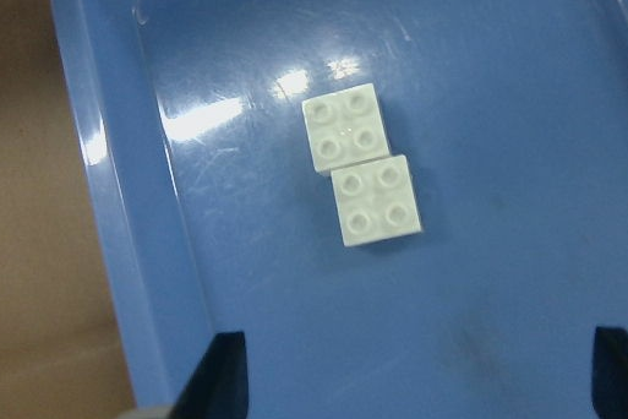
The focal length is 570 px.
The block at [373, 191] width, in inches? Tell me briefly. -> The width of the block at [373, 191] is 1.2 in.
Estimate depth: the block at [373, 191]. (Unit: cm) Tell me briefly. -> The camera sees the block at [373, 191] at a depth of 22.6 cm.
